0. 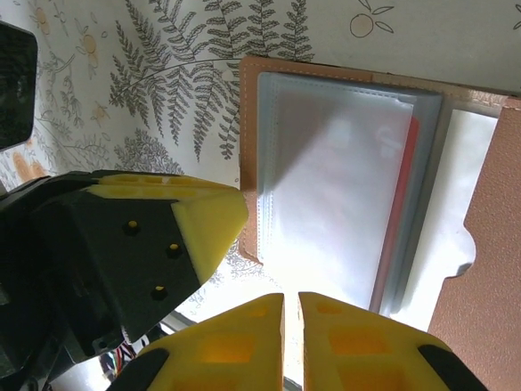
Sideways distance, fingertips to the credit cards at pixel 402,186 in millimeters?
Right: 38 millimeters.
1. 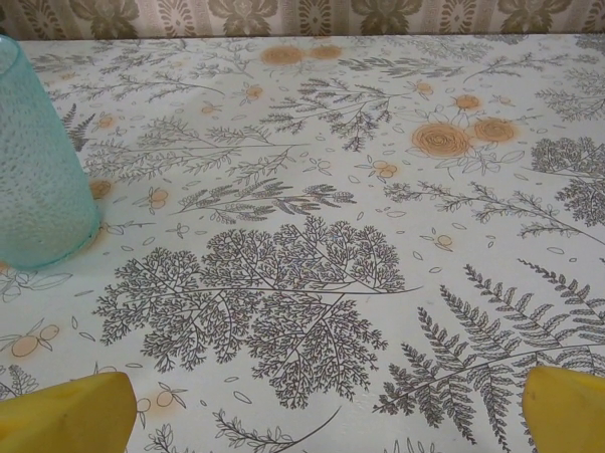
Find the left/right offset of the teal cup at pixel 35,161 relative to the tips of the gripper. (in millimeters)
Left: 128 millimeters.
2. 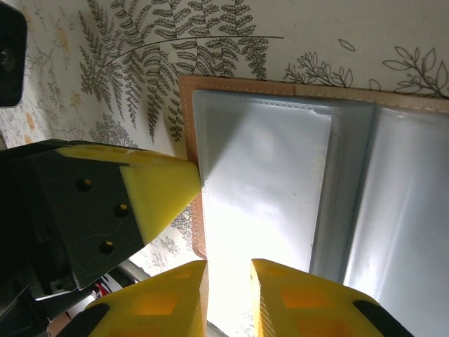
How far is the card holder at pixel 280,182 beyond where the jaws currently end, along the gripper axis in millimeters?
19 millimeters.
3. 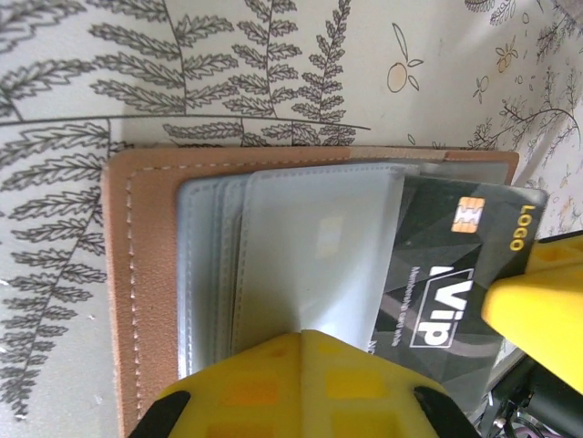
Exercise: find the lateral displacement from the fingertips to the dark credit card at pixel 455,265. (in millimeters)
Right: 48 millimeters.
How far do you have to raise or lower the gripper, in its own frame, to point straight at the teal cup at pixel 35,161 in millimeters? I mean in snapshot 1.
Up: 31 millimeters.
